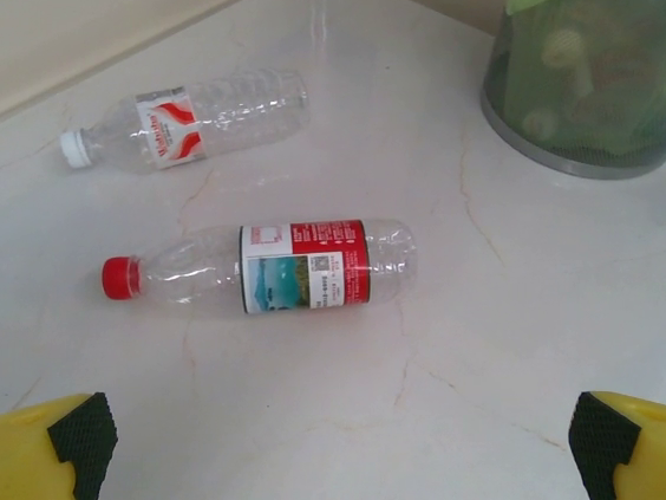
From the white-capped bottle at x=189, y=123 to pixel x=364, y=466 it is 12.3 in.
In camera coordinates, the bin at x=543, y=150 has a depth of 18.2 in.
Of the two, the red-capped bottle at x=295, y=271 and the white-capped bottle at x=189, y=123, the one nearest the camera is the red-capped bottle.
